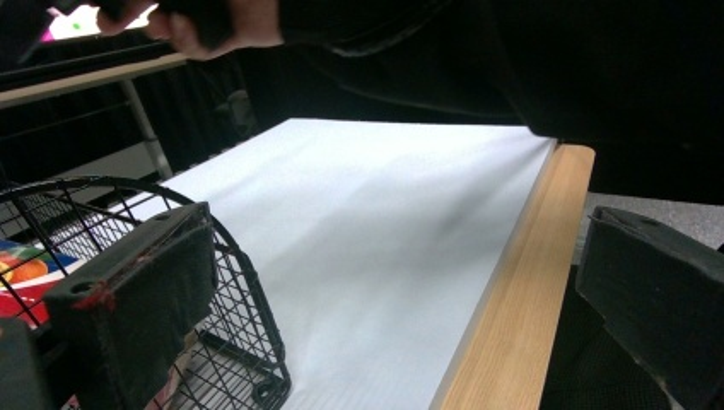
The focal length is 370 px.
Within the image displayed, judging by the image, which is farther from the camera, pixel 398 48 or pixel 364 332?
pixel 364 332

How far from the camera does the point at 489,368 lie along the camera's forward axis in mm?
237

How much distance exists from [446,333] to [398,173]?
0.26 m

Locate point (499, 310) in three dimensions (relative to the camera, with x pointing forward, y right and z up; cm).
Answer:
(27.7, 10.3, -7.8)

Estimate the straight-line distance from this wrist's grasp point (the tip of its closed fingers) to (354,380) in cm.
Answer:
15.3

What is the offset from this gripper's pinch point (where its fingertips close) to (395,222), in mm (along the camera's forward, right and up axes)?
(257, 23, -15)

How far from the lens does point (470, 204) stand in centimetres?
37.8

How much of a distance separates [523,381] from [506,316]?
0.05m

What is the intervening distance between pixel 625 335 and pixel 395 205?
323 millimetres

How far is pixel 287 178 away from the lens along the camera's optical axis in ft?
1.66

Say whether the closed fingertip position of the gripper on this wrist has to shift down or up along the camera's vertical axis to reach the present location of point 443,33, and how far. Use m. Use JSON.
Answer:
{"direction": "up", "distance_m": 0.101}

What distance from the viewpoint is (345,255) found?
13.15 inches

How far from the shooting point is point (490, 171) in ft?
1.43

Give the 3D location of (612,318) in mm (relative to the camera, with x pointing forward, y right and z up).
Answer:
(79, 54, -24)

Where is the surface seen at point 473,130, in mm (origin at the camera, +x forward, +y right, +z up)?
(560, 169, 113)

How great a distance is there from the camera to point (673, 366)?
67 mm

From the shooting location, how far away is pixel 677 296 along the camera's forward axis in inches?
2.56

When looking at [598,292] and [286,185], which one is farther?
[286,185]

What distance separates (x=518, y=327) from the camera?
0.26 meters

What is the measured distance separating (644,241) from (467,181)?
0.36 metres

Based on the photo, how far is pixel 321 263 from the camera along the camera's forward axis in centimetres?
32.9

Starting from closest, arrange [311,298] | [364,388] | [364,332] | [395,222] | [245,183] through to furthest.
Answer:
[364,388] < [364,332] < [311,298] < [395,222] < [245,183]

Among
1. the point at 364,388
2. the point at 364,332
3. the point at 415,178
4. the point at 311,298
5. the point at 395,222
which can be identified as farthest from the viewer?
the point at 415,178

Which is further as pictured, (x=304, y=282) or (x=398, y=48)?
(x=304, y=282)

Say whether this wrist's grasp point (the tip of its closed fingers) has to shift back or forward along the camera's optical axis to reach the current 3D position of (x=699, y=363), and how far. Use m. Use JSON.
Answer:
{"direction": "back", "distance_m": 0.049}

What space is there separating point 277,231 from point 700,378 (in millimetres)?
356

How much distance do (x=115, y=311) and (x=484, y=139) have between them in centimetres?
52.6
